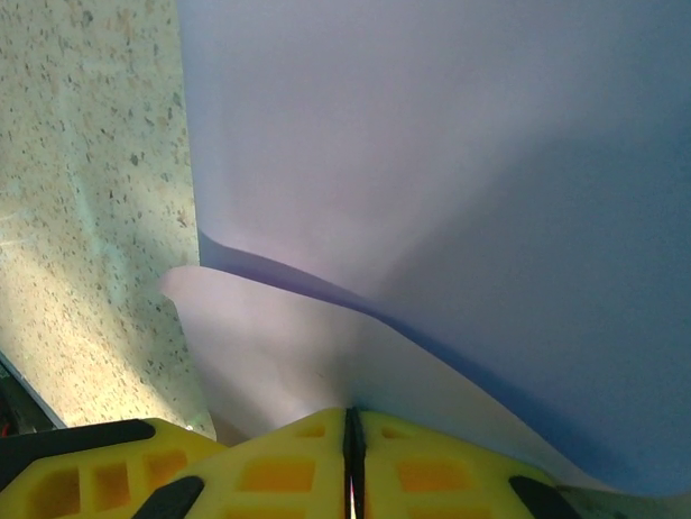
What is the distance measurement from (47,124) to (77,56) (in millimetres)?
41

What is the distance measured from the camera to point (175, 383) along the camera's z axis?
0.149m

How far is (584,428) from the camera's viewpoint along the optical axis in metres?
0.061

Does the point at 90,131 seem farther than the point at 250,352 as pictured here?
Yes

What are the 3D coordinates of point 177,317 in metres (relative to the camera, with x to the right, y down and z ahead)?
(-0.051, 0.018, 0.133)

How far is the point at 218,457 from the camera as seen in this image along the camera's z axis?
2.68 inches

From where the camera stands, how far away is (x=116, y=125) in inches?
4.81

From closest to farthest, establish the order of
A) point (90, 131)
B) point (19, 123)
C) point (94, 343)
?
point (90, 131) → point (19, 123) → point (94, 343)

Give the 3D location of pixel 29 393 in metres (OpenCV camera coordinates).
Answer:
(-0.248, 0.105, 0.342)

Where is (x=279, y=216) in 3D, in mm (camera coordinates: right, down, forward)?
(-13, -9, 89)

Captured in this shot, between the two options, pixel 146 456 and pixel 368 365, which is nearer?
pixel 368 365

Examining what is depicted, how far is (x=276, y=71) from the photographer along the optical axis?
78mm

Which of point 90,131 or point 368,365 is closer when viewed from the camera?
point 368,365

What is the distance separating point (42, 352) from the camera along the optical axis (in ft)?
0.872

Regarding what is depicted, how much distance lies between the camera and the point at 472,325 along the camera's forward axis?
0.222ft

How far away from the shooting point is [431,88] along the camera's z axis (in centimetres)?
6.1

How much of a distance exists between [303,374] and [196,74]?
0.068 metres

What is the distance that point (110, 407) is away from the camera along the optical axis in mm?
209

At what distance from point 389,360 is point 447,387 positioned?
1.2cm

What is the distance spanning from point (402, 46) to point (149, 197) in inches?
3.43

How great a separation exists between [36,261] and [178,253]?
5.60 inches

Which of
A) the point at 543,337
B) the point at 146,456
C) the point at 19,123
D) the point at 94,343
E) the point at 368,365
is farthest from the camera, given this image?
the point at 94,343
